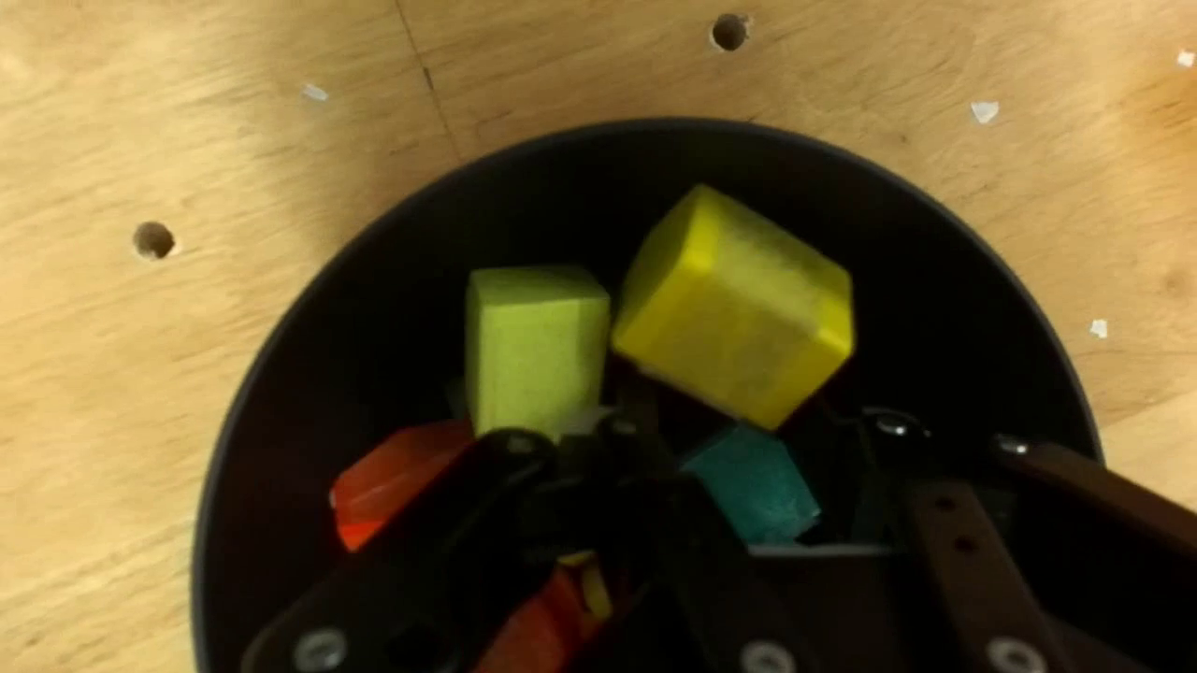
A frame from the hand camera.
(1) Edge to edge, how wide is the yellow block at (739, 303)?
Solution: About 4.9 cm.
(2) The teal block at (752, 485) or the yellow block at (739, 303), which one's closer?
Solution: The yellow block.
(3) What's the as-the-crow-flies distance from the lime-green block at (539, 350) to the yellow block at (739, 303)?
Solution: About 4.3 cm.
